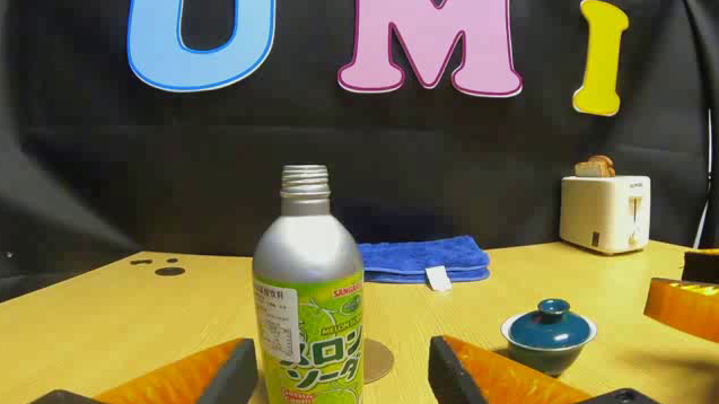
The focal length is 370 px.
Query: Checking: how far is the teacup located at (563,342) from the wooden table located at (75,339)?
Result: 447 mm.
Query: What's the distance to the wooden table located at (75,339) from the camera position?
Result: 266 mm.
Query: Tell me how far into the scene the teacup located at (563,342) sits, measured from the camera.
Result: 211 mm.
Query: Which is further into the scene, the round coaster located at (377,358) or the surface at (385,388)?
Result: The round coaster located at (377,358).
